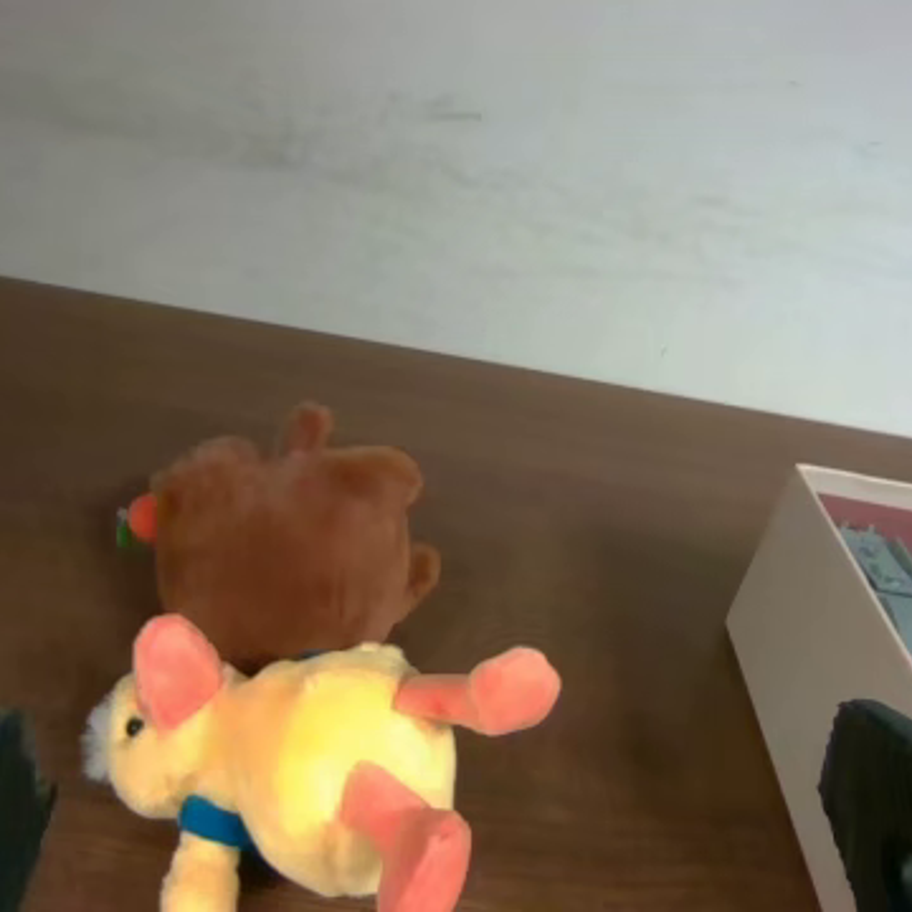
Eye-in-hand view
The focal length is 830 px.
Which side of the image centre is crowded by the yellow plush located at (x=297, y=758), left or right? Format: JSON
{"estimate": "left"}
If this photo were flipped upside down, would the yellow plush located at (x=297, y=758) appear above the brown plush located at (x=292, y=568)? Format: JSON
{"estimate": "yes"}
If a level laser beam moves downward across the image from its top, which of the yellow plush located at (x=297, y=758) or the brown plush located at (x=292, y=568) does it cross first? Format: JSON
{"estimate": "the brown plush"}
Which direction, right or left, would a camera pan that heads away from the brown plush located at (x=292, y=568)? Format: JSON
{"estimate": "right"}
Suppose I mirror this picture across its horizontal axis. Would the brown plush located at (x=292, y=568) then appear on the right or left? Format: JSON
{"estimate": "left"}
